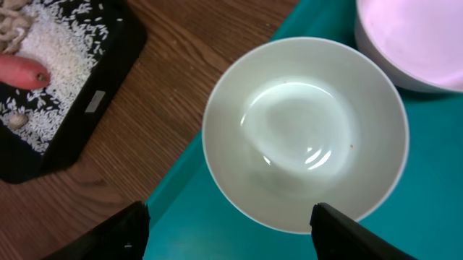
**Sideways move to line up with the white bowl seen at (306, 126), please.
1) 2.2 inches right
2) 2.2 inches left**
1

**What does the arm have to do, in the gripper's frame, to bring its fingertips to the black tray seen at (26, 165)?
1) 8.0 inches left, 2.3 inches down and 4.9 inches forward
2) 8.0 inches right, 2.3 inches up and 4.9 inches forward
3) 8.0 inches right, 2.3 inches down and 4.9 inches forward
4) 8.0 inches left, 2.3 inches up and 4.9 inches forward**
1

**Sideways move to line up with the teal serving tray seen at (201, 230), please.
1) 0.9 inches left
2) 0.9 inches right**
1

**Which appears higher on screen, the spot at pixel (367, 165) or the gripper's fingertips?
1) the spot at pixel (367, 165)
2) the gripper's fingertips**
1

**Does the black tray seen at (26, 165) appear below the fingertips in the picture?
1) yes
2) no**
2

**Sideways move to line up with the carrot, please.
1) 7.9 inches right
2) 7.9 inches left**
2

